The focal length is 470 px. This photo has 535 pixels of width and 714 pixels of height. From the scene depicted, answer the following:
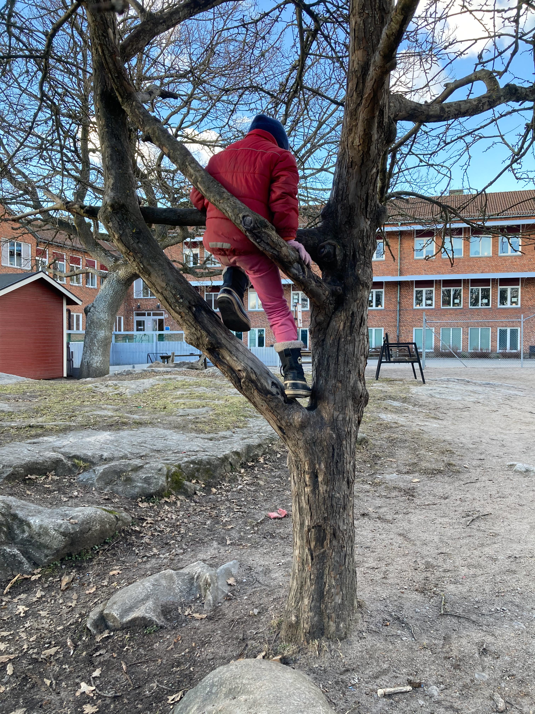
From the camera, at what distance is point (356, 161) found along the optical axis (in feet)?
7.75

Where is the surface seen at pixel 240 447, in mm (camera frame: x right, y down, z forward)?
(-353, 1169, 6035)

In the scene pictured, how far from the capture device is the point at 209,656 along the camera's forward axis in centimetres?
263

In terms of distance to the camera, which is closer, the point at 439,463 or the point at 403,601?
the point at 403,601

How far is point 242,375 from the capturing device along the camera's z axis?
2344mm

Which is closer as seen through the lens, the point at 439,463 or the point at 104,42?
the point at 104,42

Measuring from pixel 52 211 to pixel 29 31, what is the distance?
634cm

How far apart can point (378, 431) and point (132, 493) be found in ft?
15.0

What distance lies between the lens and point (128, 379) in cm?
1257

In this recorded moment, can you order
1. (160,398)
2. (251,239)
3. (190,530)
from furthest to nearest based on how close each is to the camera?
(160,398), (190,530), (251,239)

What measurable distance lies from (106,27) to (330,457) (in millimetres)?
2367

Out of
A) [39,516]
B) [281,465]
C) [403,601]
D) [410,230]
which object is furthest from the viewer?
[410,230]

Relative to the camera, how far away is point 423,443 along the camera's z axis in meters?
7.39

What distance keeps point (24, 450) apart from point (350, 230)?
4.25 metres

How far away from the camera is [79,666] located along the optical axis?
2635 mm

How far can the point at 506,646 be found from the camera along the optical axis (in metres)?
2.54

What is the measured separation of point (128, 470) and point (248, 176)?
3470 mm

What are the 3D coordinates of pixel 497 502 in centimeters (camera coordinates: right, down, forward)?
(242, 153, 492)

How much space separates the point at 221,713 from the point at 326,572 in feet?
2.95

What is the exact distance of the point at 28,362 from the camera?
59.8 ft

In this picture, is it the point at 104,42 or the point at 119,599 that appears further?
the point at 119,599

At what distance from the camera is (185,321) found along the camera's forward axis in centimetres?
236

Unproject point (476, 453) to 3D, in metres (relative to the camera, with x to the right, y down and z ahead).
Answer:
(3.10, 1.43, 6.94)
